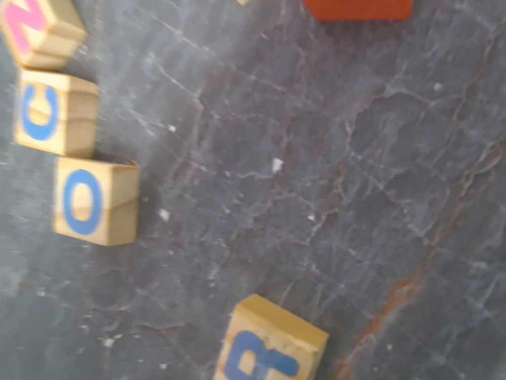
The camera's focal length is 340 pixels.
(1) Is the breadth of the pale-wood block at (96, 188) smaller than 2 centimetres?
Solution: No.
